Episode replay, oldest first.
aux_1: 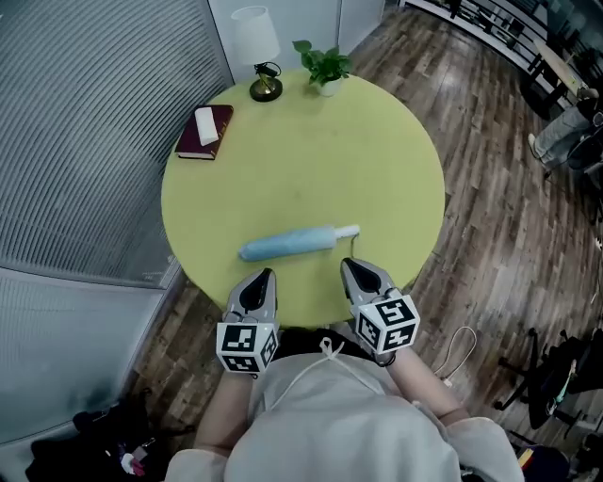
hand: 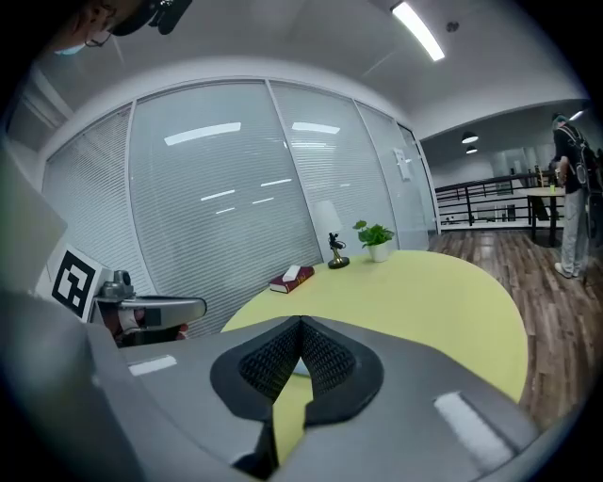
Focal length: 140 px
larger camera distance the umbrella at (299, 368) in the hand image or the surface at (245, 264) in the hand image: the surface at (245, 264) in the hand image
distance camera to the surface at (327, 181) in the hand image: 107.6 cm
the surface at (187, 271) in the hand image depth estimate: 67.2 cm
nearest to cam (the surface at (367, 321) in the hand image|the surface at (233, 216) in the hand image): the surface at (367, 321) in the hand image
